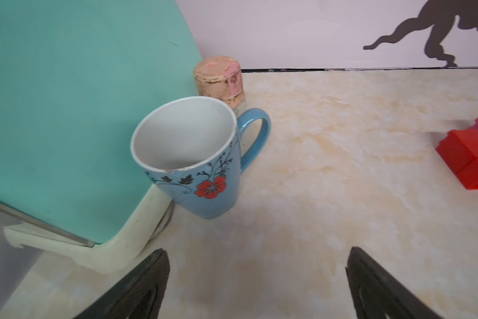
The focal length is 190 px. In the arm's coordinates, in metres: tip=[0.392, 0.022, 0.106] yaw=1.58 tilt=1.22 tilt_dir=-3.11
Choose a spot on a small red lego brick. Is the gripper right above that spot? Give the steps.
Small red lego brick: at (467, 145)
Going straight down, the gripper lands at: (263, 294)
Gap right in the picture ≈ 0.240 m
Gap up in the picture ≈ 0.123 m
Picture right, in the arm's axes = (cos(yaw), sin(yaw)) = (cos(1.58), sin(1.58)) = (-0.009, 1.000)
Picture up, in the arm's axes = (-sin(yaw), cos(yaw)) = (-1.000, -0.009)
Move = gap right × picture right + gap up × picture up = 0.240 × (-0.009, 1.000) + 0.123 × (-1.000, -0.009) = (-0.125, 0.239) m
Goal = tip + move = (0.392, 0.022) + (-0.125, 0.239) = (0.267, 0.261) m
Length of the move = √((-0.125)² + 0.239²) = 0.270 m
Lined up (within 0.02 m)? 0.270 ≥ 0.02, so no
